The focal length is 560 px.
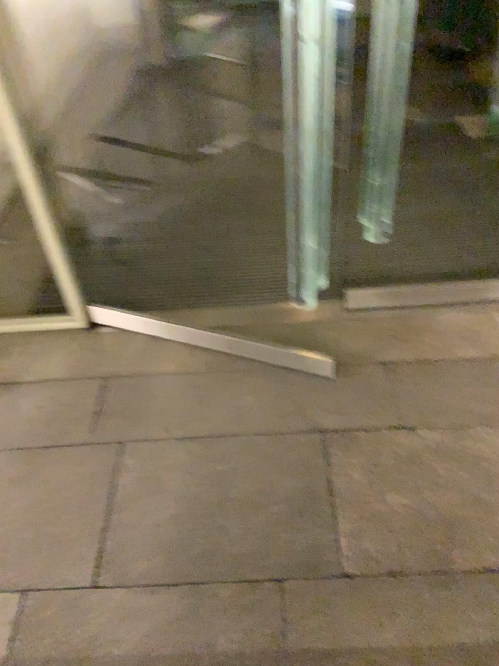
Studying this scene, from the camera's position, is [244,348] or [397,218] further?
[397,218]

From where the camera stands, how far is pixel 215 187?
371 cm

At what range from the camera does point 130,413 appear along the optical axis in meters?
2.25

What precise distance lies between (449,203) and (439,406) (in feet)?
5.44

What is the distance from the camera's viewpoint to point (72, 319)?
2568 mm

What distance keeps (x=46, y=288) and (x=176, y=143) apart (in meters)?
1.90

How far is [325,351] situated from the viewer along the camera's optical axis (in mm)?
2447

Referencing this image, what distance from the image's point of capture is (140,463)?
206 centimetres

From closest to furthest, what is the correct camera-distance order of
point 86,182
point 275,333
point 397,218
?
point 275,333
point 397,218
point 86,182

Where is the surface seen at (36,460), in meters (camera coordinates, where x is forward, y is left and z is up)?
(2.10, 0.80, -0.51)

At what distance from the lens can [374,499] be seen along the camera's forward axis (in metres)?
1.89

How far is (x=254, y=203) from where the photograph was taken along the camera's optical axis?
351 cm

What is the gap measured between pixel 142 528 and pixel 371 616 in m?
0.77

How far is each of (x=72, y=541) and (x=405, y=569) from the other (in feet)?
3.52

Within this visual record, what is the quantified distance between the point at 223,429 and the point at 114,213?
1.94m

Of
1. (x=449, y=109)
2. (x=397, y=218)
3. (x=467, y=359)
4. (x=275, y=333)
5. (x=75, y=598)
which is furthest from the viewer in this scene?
(x=449, y=109)

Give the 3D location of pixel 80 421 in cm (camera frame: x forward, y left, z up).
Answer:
(224, 67, -38)

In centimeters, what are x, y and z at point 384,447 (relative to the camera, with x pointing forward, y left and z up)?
(205, -50, -45)

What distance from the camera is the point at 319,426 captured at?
7.04ft

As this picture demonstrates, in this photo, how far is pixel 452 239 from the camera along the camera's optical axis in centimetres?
306

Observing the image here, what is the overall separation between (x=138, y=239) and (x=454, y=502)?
88.8 inches

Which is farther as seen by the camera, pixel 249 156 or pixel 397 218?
pixel 249 156
